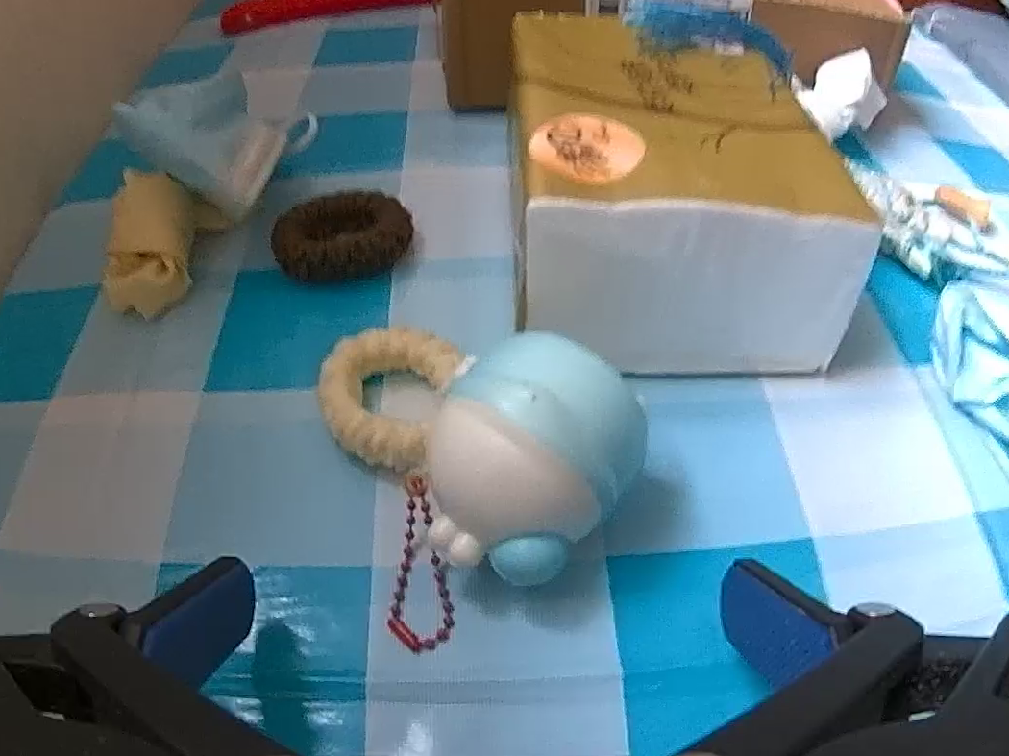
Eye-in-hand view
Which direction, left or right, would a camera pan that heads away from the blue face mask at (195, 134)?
Right
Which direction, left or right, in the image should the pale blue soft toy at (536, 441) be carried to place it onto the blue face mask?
Left
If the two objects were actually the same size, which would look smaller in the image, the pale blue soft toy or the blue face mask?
The blue face mask
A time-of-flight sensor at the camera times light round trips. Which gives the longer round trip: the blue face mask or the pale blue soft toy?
The blue face mask
